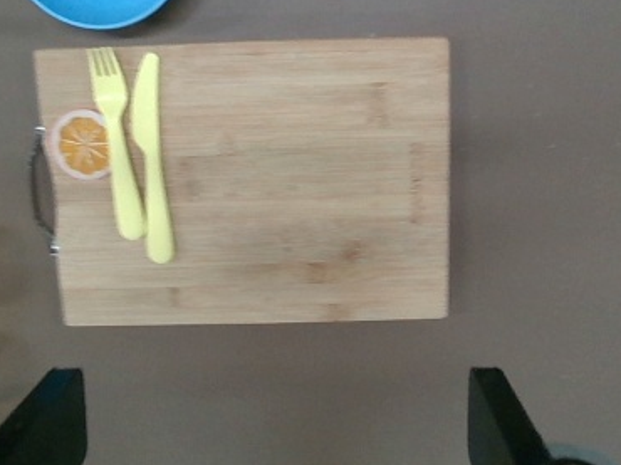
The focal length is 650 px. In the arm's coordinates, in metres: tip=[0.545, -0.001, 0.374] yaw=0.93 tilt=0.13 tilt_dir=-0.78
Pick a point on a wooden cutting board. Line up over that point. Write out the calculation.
Wooden cutting board: pixel (304, 145)
Where the gripper would land: (314, 114)
Offset right in the image: about -0.008 m
Offset up in the image: about -0.024 m
Image right, in the arm's axes = (cos(yaw), sin(yaw)) = (cos(0.93), sin(0.93)) = (0.598, 0.802)
Image up, in the arm's axes = (-sin(yaw), cos(yaw)) = (-0.802, 0.598)
Move = offset right * image right + offset up * image up = -0.008 * (0.598, 0.802) + (-0.024) * (-0.802, 0.598) = (0.014, -0.021) m
Target = tip + move = (0.545, -0.001) + (0.014, -0.021) = (0.559, -0.022) m
Length of the move = sqrt(0.014^2 + (-0.021)^2) = 0.025 m
Lined up before moving (within 0.02 m)? 0.025 >= 0.02, so no
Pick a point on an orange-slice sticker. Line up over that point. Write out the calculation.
Orange-slice sticker: pixel (76, 138)
Where the gripper would land: (314, 114)
Offset right in the image: about -0.191 m
Offset up in the image: about -0.014 m
Image right, in the arm's axes = (cos(yaw), sin(yaw)) = (cos(0.93), sin(0.93)) = (0.598, 0.802)
Image up, in the arm's axes = (-sin(yaw), cos(yaw)) = (-0.802, 0.598)
Move = offset right * image right + offset up * image up = -0.191 * (0.598, 0.802) + (-0.014) * (-0.802, 0.598) = (-0.103, -0.162) m
Target = tip + move = (0.545, -0.001) + (-0.103, -0.162) = (0.442, -0.163) m
Length of the move = sqrt((-0.103)^2 + (-0.162)^2) = 0.192 m
Lined up before moving (within 0.02 m)? 0.192 >= 0.02, so no
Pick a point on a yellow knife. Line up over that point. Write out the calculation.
Yellow knife: pixel (148, 83)
Where the gripper would land: (314, 114)
Offset right in the image: about -0.130 m
Offset up in the image: about 0.029 m
Image right, in the arm's axes = (cos(yaw), sin(yaw)) = (cos(0.93), sin(0.93)) = (0.598, 0.802)
Image up, in the arm's axes = (-sin(yaw), cos(yaw)) = (-0.802, 0.598)
Move = offset right * image right + offset up * image up = -0.130 * (0.598, 0.802) + 0.029 * (-0.802, 0.598) = (-0.101, -0.087) m
Target = tip + move = (0.545, -0.001) + (-0.101, -0.087) = (0.444, -0.088) m
Length of the move = sqrt((-0.101)^2 + (-0.087)^2) = 0.133 m
Lined up before moving (within 0.02 m)? 0.133 >= 0.02, so no
